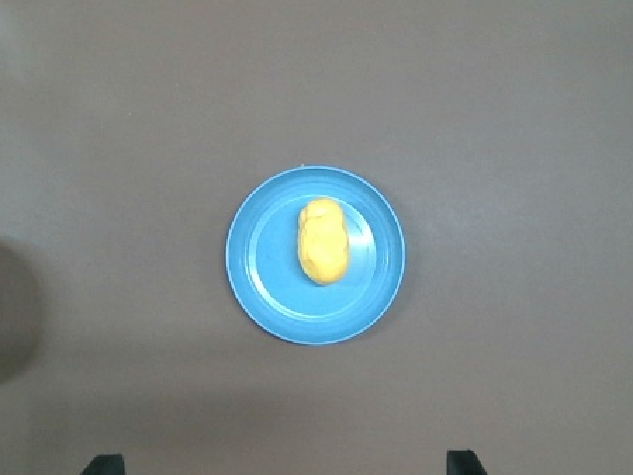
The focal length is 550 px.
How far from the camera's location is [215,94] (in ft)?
2.08

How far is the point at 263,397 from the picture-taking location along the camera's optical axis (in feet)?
2.01

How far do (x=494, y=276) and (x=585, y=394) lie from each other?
16.9cm

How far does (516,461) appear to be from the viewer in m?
0.60

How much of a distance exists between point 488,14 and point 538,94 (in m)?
0.11

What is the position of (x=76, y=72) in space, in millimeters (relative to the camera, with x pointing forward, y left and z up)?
(640, 278, 191)

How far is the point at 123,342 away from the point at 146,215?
0.15m

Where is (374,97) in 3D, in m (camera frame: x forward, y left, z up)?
(0.628, -0.067, 0.159)

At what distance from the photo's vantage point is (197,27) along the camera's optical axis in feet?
2.10

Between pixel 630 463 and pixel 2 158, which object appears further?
pixel 2 158

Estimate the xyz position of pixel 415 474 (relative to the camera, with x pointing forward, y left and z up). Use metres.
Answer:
(0.601, -0.112, -0.269)

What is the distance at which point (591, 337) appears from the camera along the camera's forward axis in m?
0.60

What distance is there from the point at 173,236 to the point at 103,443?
252 mm

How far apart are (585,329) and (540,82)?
0.29 m

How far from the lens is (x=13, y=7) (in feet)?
2.12

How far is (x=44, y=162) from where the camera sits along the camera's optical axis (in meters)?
0.64

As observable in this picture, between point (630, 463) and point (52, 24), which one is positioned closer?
point (630, 463)

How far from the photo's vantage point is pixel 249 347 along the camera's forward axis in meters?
0.62

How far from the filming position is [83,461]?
0.61 m

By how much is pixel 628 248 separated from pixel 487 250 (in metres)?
0.16
